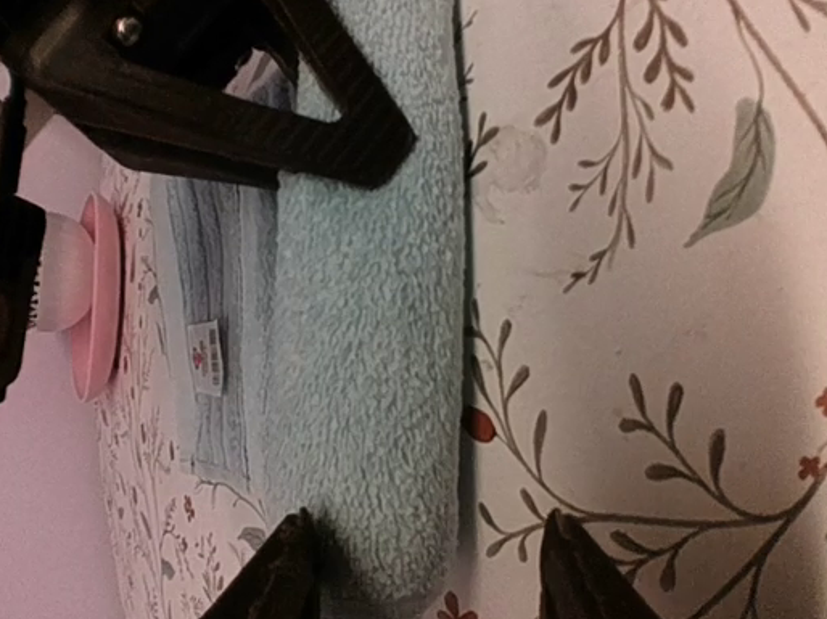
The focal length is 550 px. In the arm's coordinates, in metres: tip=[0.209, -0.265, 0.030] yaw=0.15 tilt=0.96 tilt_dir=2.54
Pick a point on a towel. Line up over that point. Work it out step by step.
Towel: at (353, 431)
Going straight down, the gripper lands at: (518, 509)
Error right in the picture ≈ -0.012 m
Error up in the picture ≈ 0.021 m
Picture right, in the arm's axes = (cos(yaw), sin(yaw)) = (cos(0.15), sin(0.15)) = (0.989, 0.149)
Picture up, in the arm's axes = (-sin(yaw), cos(yaw)) = (-0.149, 0.989)
Move = error right · picture right + error up · picture up = -0.012 · (0.989, 0.149) + 0.021 · (-0.149, 0.989) = (-0.015, 0.019) m
New position = tip + move = (0.209, -0.265) + (-0.015, 0.019) = (0.194, -0.246) m
Distance to move = √((-0.015)² + 0.019²) = 0.024 m
Lined up before the move (within 0.02 m)? 0.024 ≥ 0.02, so no
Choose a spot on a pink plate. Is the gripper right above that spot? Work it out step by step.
Pink plate: at (95, 335)
Going straight down, the gripper lands at: (518, 509)
Error right in the picture ≈ -0.387 m
Error up in the picture ≈ 0.037 m
Picture right, in the arm's axes = (cos(yaw), sin(yaw)) = (cos(0.15), sin(0.15)) = (0.989, 0.149)
Picture up, in the arm's axes = (-sin(yaw), cos(yaw)) = (-0.149, 0.989)
Move = error right · picture right + error up · picture up = -0.387 · (0.989, 0.149) + 0.037 · (-0.149, 0.989) = (-0.388, -0.021) m
New position = tip + move = (0.209, -0.265) + (-0.388, -0.021) = (-0.179, -0.286) m
Distance to move = √((-0.388)² + (-0.021)²) = 0.389 m
Lined up (within 0.02 m)? 0.389 ≥ 0.02, so no
